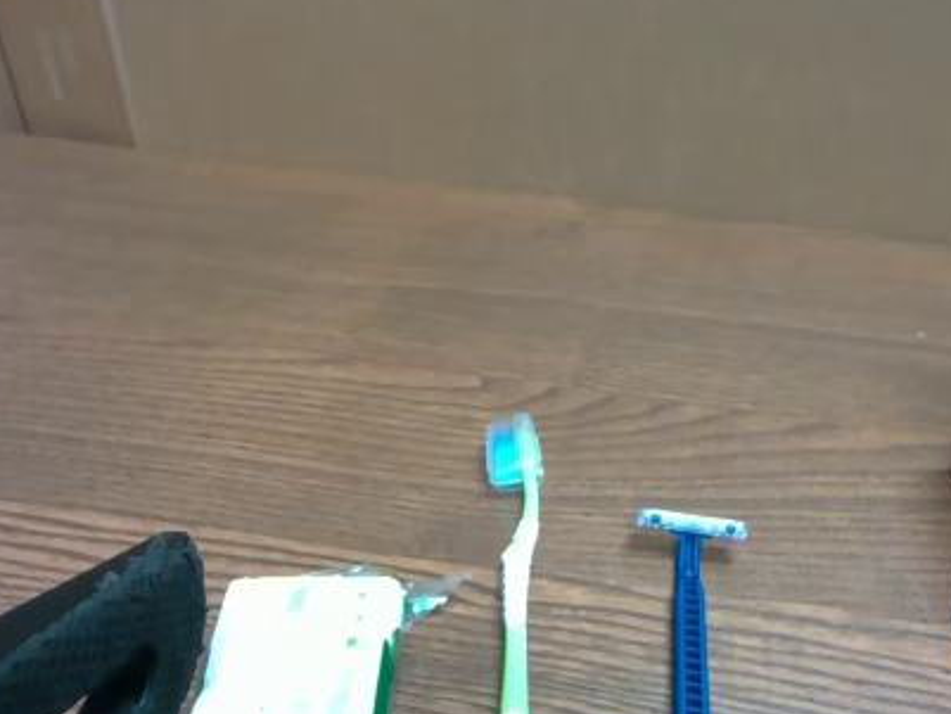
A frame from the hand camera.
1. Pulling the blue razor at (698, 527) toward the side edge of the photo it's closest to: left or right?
Right.
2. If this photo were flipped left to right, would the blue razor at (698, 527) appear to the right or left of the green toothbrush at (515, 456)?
Left.
